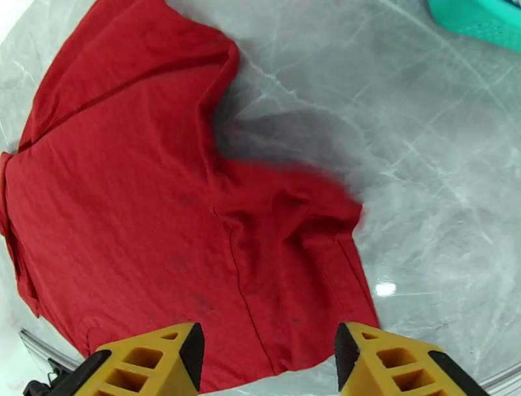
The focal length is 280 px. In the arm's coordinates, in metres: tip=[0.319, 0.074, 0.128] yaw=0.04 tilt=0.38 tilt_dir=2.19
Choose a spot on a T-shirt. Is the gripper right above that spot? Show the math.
T-shirt: at (136, 231)
Where the gripper would land: (305, 241)
Offset right in the picture: about -0.155 m
Offset up in the picture: about -0.003 m
Picture right, in the arm's axes = (cos(yaw), sin(yaw)) = (cos(0.04), sin(0.04)) = (0.999, 0.040)
Picture up, in the arm's axes = (-sin(yaw), cos(yaw)) = (-0.040, 0.999)
Move = offset right * picture right + offset up * picture up = -0.155 * (0.999, 0.040) + (-0.003) * (-0.040, 0.999) = (-0.155, -0.009) m
Goal = tip + move = (0.319, 0.074) + (-0.155, -0.009) = (0.164, 0.065) m
Length of the move = sqrt((-0.155)^2 + (-0.009)^2) = 0.155 m
Lined up (within 0.02 m)? 0.155 >= 0.02, so no
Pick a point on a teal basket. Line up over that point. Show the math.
Teal basket: at (454, 17)
Where the gripper would land: (305, 241)
Offset right in the picture: about 0.114 m
Offset up in the picture: about 0.168 m
Picture right, in the arm's axes = (cos(yaw), sin(yaw)) = (cos(0.04), sin(0.04)) = (0.999, 0.040)
Picture up, in the arm's axes = (-sin(yaw), cos(yaw)) = (-0.040, 0.999)
Move = offset right * picture right + offset up * picture up = 0.114 * (0.999, 0.040) + 0.168 * (-0.040, 0.999) = (0.107, 0.172) m
Goal = tip + move = (0.319, 0.074) + (0.107, 0.172) = (0.426, 0.246) m
Length of the move = sqrt(0.107^2 + 0.172^2) = 0.203 m
Lined up already (within 0.02 m)? 0.203 >= 0.02, so no
